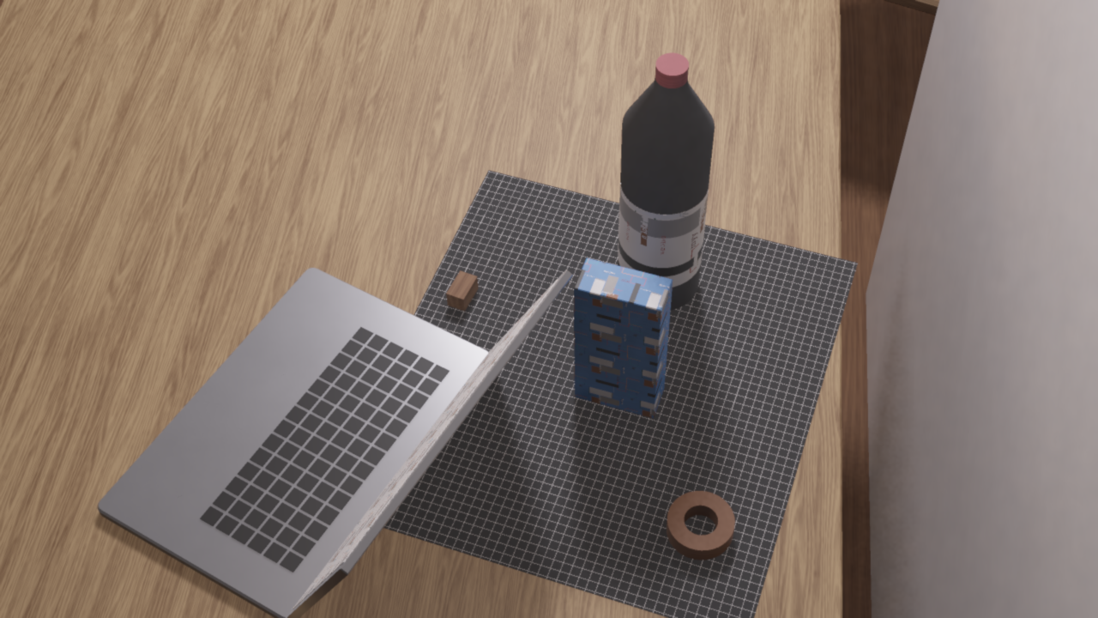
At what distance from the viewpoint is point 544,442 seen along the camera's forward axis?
1427 mm

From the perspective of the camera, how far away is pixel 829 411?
1444 mm

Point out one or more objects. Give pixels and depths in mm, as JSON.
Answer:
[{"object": "laptop", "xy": [306, 441], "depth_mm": 1419}]

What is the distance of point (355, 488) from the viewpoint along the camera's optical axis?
1384mm

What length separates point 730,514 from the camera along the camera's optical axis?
1353 mm

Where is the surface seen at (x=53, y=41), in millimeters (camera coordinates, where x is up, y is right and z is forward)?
(334, -619, 1800)

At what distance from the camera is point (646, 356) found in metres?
1.363

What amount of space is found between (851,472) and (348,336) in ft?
3.745

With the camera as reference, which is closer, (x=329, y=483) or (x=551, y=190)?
(x=329, y=483)

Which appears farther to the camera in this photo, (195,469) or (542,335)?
(542,335)

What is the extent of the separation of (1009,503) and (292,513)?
69.1cm

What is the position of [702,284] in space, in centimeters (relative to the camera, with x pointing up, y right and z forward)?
(2.6, 16.4, 154.5)

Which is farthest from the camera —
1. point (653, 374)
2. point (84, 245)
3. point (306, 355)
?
point (84, 245)

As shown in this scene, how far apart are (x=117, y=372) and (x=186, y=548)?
9.29 inches

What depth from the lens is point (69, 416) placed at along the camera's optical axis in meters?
1.457

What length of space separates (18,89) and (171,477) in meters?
0.621

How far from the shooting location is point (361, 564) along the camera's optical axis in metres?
1.350

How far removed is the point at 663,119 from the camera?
132.5cm
